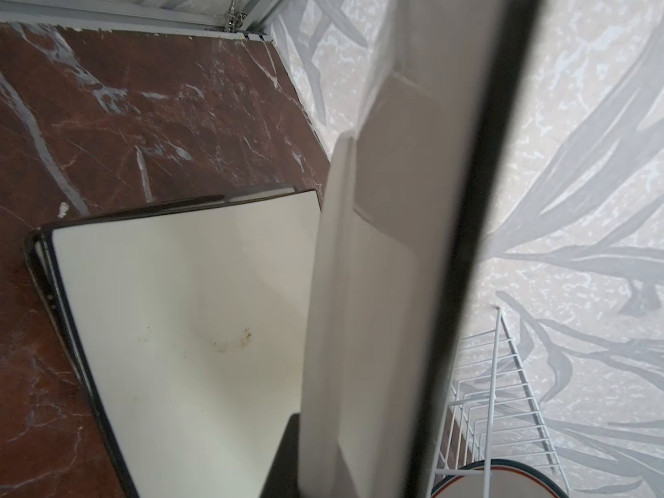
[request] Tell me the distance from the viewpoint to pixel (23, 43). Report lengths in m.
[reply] 0.175 m.
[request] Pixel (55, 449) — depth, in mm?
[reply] 140 mm.
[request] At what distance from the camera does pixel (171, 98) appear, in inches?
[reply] 9.6 in.
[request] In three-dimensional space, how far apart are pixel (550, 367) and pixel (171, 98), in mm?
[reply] 566 mm.
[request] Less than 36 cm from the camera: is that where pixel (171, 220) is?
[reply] Yep.
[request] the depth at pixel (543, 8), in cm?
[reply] 29.8 cm.
